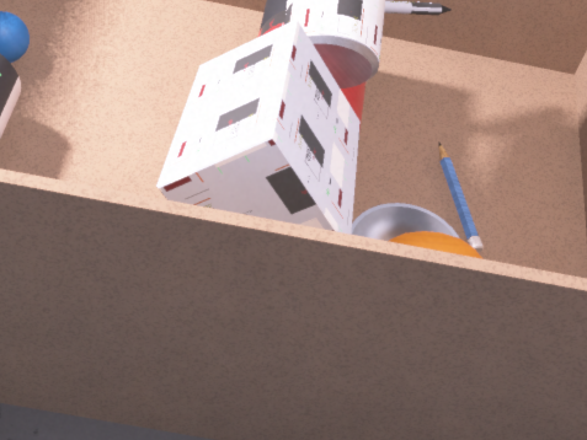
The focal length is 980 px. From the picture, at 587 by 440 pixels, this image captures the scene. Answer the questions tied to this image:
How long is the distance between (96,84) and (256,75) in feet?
0.879

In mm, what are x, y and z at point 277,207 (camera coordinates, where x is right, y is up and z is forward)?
(-8, 7, 495)

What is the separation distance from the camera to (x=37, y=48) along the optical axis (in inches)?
30.82

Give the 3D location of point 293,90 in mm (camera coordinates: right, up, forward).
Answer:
(0, 69, 519)

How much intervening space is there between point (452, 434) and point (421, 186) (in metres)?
0.239

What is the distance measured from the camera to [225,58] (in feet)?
1.910

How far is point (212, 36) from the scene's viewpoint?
81.9 cm

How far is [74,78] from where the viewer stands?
769mm

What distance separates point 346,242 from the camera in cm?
43.6

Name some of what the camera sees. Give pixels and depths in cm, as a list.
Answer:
- pencil (459, 200): 73.4 cm
- box (267, 137): 47.2 cm
- ball (4, 35): 73.8 cm

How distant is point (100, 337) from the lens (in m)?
0.527

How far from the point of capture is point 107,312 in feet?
1.662

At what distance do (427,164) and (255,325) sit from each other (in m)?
0.310

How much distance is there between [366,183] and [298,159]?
0.856 feet

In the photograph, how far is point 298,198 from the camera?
1.608 feet
